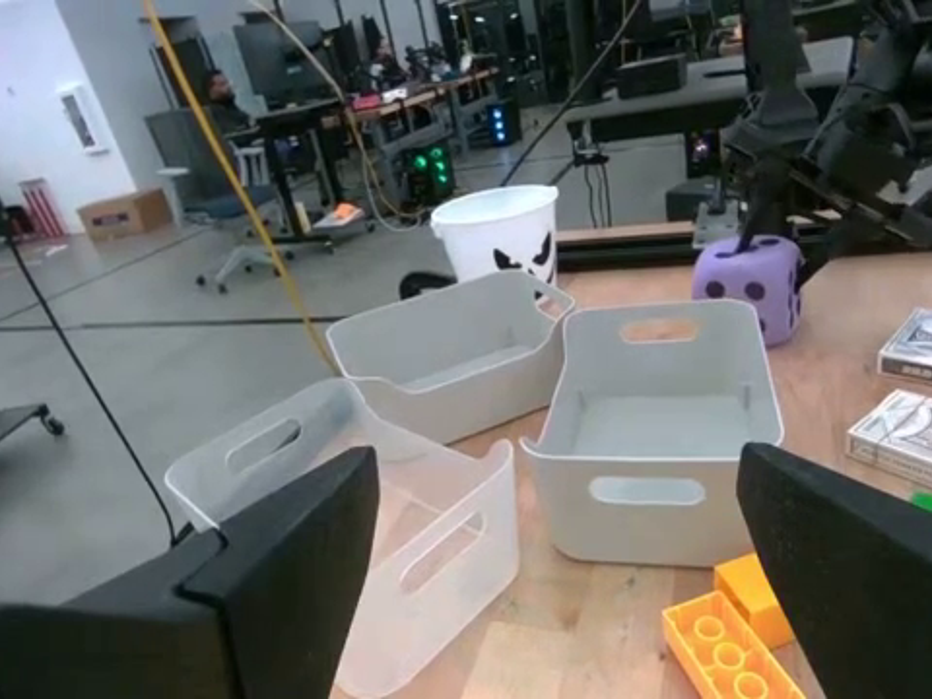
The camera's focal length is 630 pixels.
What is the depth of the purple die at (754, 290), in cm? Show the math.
Actual size ≈ 8.1 cm
Edges: (694, 290), (795, 290)
Size in pixels = 795 - 694 = 101 px
Distance = focal length * actual size / size in pixels = 630 * 8.1 / 101 = 50.5 cm
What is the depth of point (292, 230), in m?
4.423
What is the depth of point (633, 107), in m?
1.091
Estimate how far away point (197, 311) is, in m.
3.691
